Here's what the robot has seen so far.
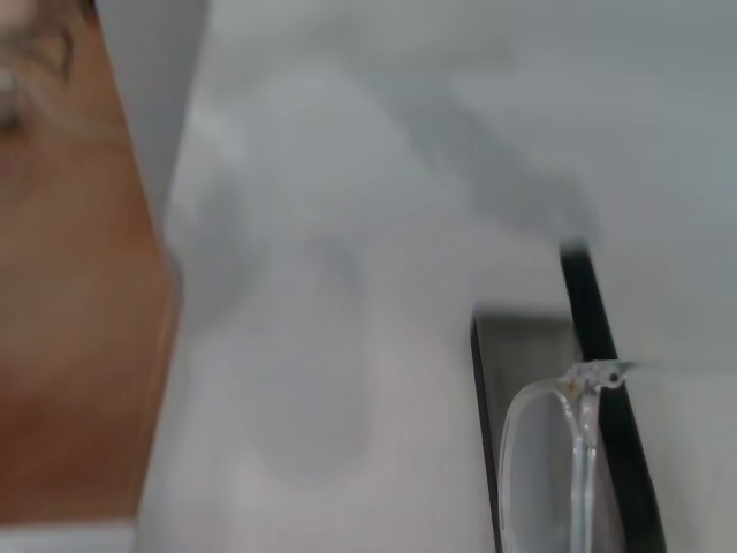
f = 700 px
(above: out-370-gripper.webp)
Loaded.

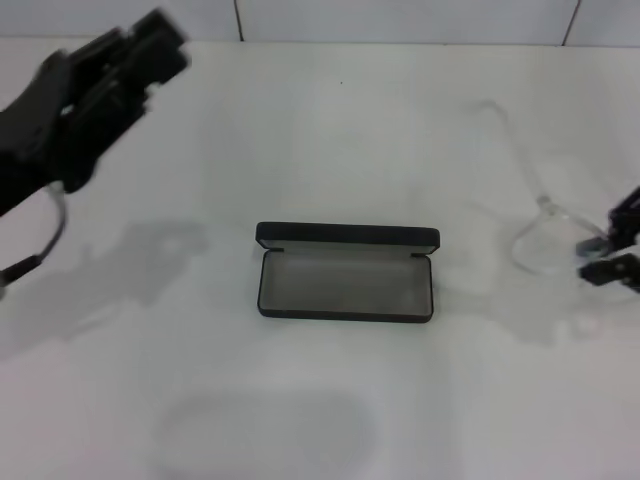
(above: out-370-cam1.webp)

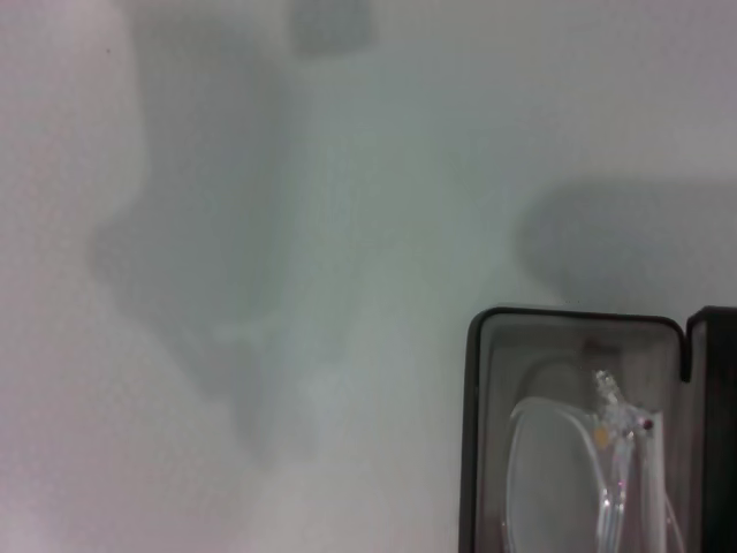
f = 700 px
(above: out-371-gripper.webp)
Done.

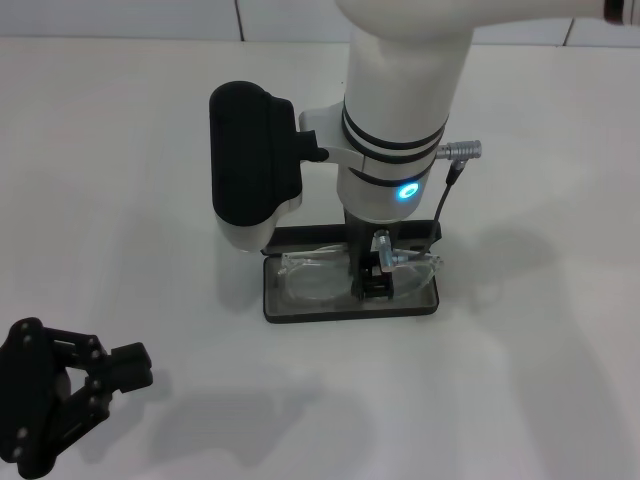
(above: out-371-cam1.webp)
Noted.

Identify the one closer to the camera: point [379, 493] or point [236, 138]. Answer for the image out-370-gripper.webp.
point [379, 493]
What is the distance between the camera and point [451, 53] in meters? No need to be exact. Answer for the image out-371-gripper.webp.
0.25
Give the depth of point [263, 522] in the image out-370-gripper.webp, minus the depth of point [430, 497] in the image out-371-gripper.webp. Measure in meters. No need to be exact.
0.13
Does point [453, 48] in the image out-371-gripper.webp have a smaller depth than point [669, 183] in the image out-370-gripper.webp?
Yes.
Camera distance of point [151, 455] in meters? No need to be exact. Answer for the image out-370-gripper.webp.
0.38
